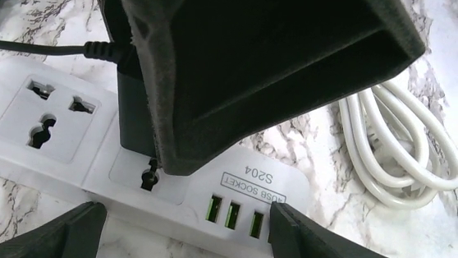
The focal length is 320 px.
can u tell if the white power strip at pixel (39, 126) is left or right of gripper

Pretty sure it's left.

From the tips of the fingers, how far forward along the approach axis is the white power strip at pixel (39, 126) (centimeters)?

Approximately 2.1 centimeters.

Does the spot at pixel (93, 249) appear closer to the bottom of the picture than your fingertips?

Yes.

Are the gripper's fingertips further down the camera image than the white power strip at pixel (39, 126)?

Yes.

